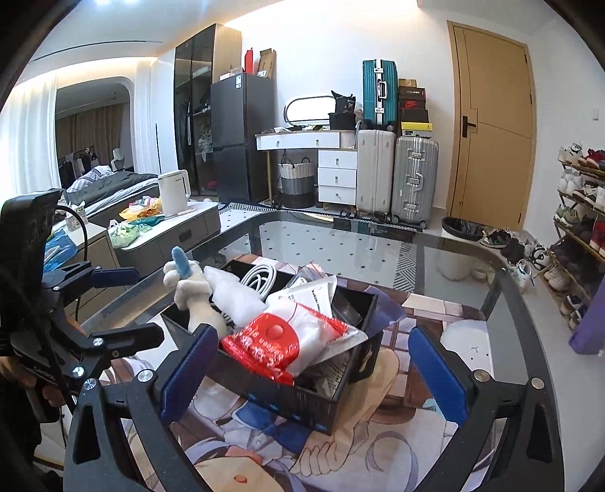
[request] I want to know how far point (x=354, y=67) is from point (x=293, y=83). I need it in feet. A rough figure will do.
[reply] 2 feet.
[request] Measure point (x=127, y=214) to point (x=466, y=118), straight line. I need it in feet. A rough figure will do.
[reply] 9 feet.
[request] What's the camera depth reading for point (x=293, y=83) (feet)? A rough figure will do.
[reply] 6 feet.
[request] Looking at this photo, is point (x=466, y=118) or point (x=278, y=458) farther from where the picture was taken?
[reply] Point (x=466, y=118).
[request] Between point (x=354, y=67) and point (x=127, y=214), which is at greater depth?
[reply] Point (x=354, y=67).
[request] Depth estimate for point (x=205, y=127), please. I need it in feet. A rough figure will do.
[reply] 7 feet.
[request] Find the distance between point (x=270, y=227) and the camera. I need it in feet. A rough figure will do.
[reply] 2 feet.
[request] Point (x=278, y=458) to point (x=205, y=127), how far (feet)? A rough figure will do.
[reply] 10 feet.
